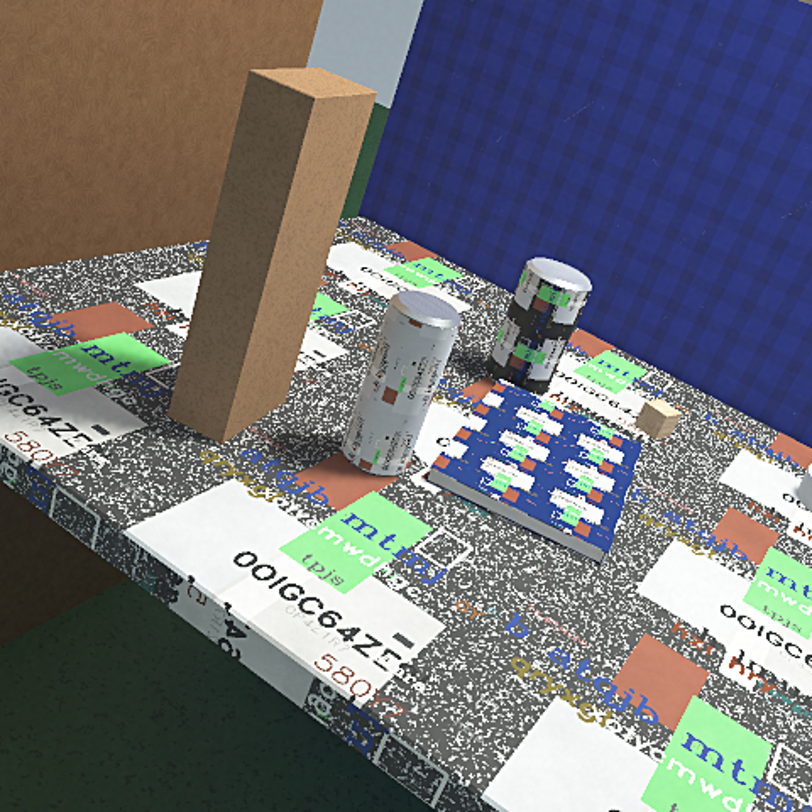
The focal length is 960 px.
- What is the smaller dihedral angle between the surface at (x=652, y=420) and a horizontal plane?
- 89°
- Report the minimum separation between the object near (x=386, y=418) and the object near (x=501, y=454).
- 0.6 in
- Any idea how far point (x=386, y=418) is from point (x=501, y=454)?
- 5.3 in
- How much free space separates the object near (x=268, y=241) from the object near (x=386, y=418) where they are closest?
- 2.5 in
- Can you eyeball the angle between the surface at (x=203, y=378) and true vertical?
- 0°
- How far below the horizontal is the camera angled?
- 26°
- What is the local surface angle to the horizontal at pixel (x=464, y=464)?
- 0°
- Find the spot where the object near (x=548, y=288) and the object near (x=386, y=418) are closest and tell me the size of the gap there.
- 8.0 in
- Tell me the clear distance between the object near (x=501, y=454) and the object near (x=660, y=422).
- 2.1 in
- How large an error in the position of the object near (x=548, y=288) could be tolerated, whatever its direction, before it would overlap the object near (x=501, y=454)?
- 0.2 in
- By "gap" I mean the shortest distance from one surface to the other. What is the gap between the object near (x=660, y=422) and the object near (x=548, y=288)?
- 3.7 in
